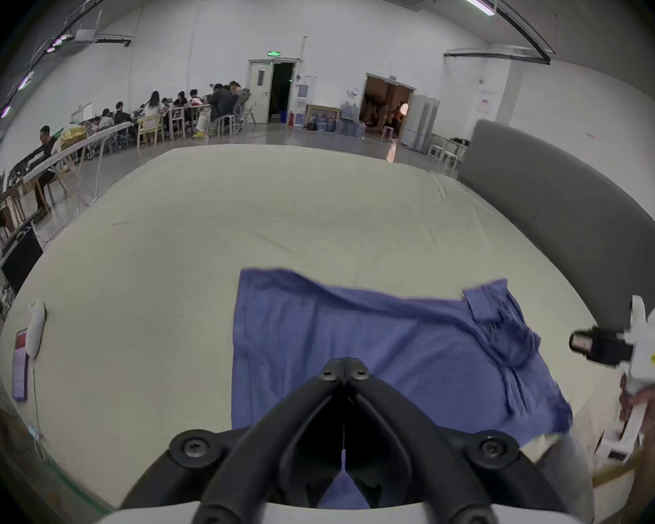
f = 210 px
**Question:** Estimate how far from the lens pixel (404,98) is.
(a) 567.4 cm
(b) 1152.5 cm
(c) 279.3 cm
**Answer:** a

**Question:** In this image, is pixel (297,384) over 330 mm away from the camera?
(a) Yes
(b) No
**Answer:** b

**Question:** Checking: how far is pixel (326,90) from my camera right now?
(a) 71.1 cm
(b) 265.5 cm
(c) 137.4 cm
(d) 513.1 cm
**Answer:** d

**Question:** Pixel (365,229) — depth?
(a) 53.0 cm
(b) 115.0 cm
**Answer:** a

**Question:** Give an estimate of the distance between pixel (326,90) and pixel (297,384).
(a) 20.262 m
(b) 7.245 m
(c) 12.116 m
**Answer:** b

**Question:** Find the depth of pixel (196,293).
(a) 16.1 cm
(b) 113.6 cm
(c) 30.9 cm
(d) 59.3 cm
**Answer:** c

